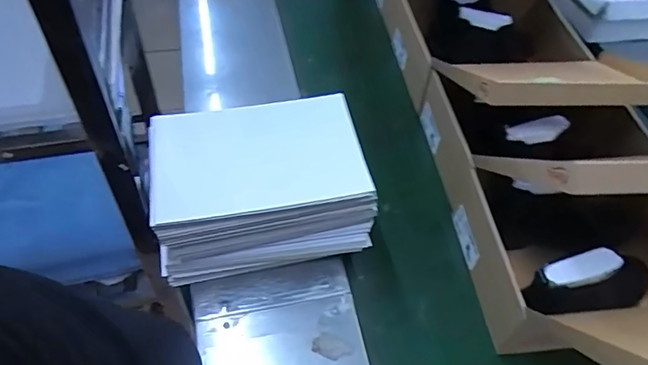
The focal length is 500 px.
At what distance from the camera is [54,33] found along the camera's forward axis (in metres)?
0.510

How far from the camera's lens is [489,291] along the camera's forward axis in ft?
2.504

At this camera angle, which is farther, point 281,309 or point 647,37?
point 647,37

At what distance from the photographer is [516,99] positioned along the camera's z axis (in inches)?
29.43

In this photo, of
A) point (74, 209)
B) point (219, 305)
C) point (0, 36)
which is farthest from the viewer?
point (74, 209)

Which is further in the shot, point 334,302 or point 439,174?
point 439,174

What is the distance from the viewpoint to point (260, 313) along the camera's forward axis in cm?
72.5

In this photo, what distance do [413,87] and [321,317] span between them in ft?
2.008

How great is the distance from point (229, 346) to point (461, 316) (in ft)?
1.181

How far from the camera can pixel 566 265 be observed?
25.52 inches

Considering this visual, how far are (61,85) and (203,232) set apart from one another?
260 mm

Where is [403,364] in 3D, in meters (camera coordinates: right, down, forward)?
(0.115, 0.261, 0.717)

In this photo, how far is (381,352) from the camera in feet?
2.346

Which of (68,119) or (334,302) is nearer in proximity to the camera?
(68,119)

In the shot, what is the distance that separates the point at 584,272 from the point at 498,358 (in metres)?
0.189

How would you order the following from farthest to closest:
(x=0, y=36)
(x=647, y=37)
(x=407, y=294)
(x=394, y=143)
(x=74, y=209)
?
(x=647, y=37), (x=394, y=143), (x=74, y=209), (x=407, y=294), (x=0, y=36)

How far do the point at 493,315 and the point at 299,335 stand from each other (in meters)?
0.294

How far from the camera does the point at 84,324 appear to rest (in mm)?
286

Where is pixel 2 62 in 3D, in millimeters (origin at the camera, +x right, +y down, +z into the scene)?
(-408, -152, 633)

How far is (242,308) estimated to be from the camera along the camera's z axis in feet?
2.392

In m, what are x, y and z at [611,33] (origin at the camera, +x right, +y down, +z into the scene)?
(0.689, -0.357, 1.194)

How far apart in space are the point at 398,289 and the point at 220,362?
29.7cm

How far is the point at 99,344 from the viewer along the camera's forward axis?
0.293 meters
